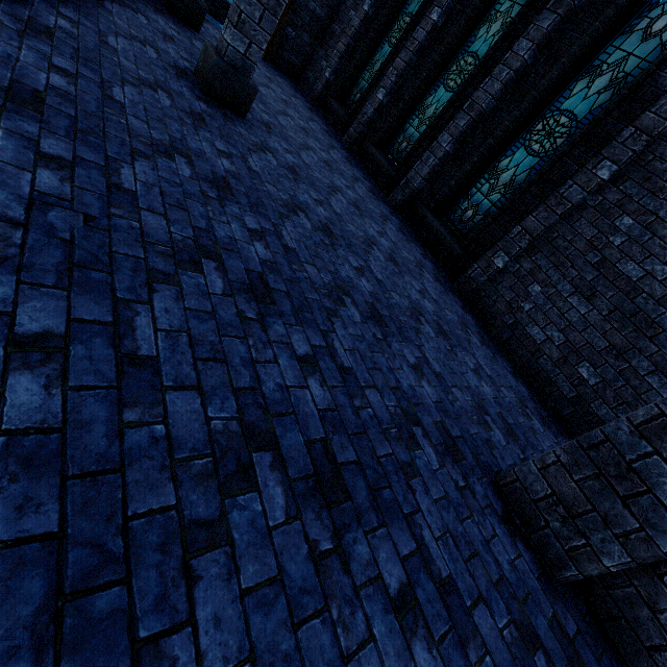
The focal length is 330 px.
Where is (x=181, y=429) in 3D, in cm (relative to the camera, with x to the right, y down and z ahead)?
(-71, 45, 157)

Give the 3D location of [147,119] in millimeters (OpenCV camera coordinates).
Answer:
(-1853, -2134, 3322)

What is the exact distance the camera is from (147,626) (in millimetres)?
1091

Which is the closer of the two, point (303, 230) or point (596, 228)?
point (303, 230)

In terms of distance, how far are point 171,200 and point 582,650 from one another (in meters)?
4.47

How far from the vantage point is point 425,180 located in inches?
310

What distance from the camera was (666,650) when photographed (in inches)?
91.7

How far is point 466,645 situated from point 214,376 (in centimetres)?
198

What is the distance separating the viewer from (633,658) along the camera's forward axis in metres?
2.44

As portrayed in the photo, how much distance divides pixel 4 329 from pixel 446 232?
7382mm

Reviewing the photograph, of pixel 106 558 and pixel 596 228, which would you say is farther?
pixel 596 228

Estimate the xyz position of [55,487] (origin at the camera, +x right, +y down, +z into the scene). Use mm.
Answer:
(-974, 539, 1169)

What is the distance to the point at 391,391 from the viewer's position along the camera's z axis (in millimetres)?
2912

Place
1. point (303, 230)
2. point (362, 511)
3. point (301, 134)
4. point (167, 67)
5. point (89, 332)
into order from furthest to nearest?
point (301, 134) > point (167, 67) > point (303, 230) > point (362, 511) > point (89, 332)

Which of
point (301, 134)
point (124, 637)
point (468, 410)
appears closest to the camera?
point (124, 637)

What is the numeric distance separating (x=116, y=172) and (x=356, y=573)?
3.07 meters

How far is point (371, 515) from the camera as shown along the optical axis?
1.93 metres

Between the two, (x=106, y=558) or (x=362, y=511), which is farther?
(x=362, y=511)

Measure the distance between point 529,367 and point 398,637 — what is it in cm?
530

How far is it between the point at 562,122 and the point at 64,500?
8.57 metres

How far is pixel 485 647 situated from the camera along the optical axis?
184cm

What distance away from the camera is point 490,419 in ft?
12.6

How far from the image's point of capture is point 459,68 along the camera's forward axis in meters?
7.93
